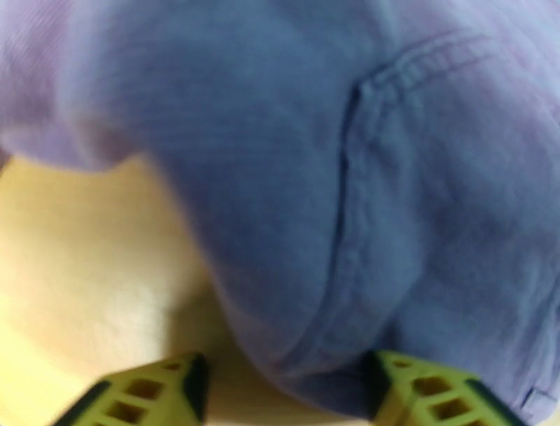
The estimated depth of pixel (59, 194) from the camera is 3 inches.
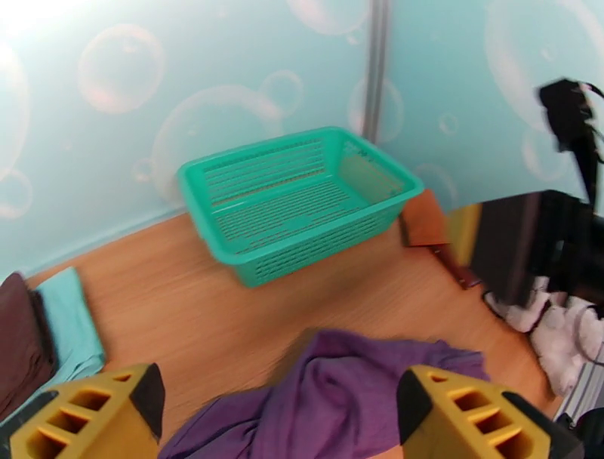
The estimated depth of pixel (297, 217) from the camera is 23 inches.
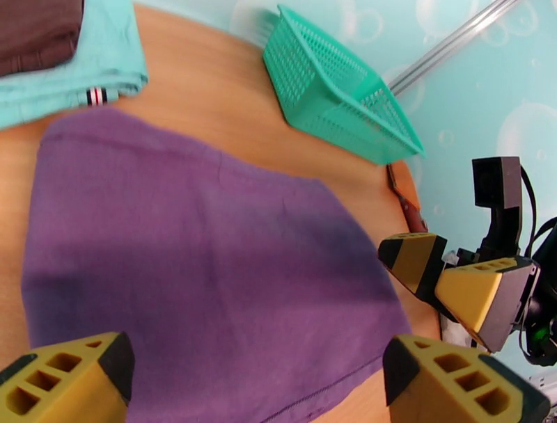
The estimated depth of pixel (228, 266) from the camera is 9 inches.
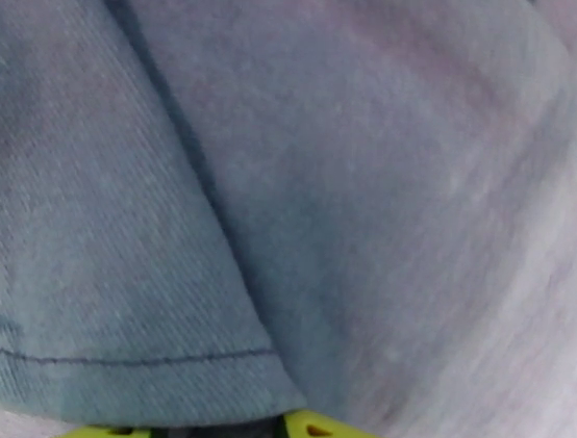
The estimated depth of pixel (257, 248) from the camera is 4 inches.
